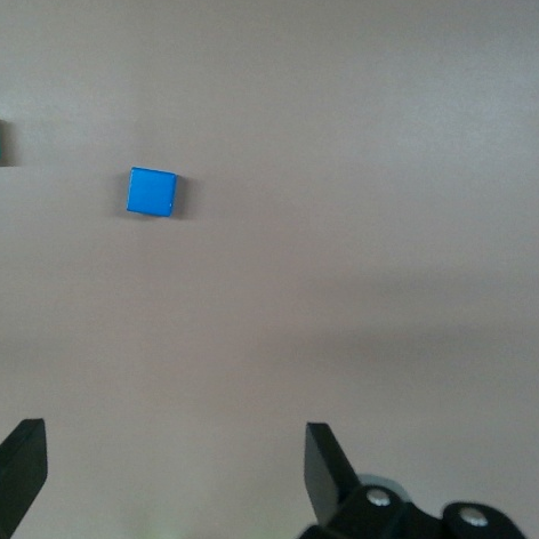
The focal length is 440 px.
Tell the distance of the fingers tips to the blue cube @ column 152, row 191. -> 37.1 cm
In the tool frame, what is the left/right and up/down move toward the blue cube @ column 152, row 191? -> 5.0 cm left, then 11.1 cm up
